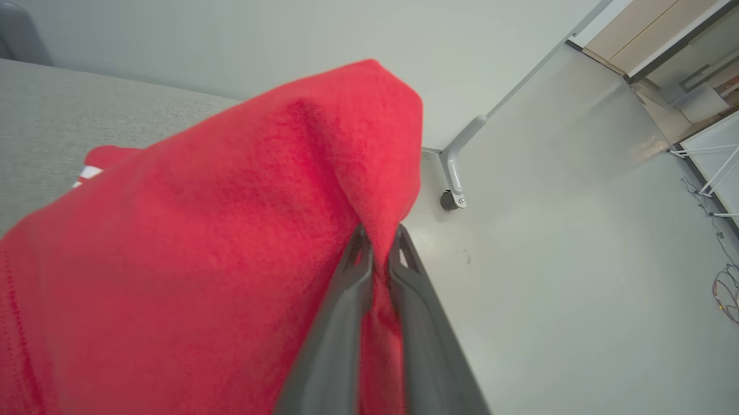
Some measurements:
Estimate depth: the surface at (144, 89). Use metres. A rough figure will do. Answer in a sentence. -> The camera sees the surface at (144, 89) at a depth of 0.27 m.
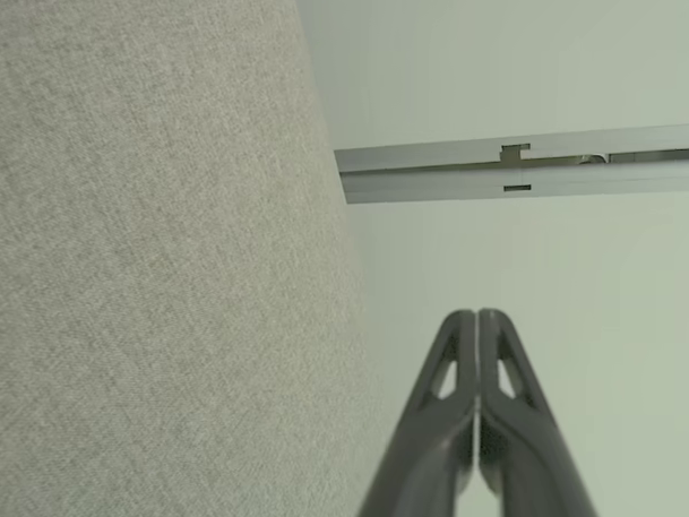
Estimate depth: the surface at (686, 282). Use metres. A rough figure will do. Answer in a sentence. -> The camera sees the surface at (686, 282) at a depth of 0.69 m.
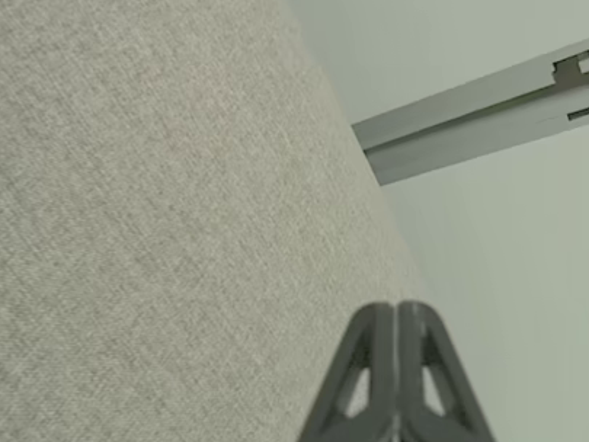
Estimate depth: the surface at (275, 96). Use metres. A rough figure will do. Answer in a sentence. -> The camera sees the surface at (275, 96) at a depth of 0.34 m.
